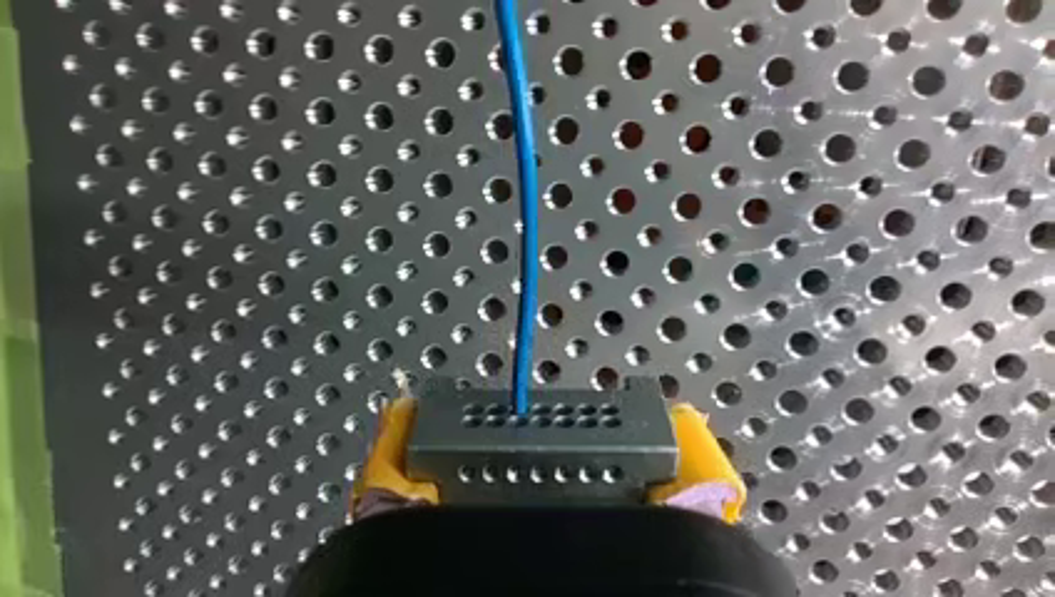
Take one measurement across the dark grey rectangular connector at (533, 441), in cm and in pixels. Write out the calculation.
Physical span: about 4.3 cm
Edges: (411, 441), (675, 441)
Apparent span = 675 - 411 = 264 px
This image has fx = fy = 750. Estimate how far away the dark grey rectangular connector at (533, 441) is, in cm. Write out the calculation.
Distance = focal length * physical span / apparent span = 750 * 4.3 / 264 = 12.2 cm
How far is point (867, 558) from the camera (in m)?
0.25
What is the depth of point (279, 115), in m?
0.25
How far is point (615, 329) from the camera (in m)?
0.25
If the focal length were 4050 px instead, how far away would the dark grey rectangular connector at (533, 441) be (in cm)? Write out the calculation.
Distance = focal length * physical span / apparent span = 4050 * 4.3 / 264 = 66.0 cm
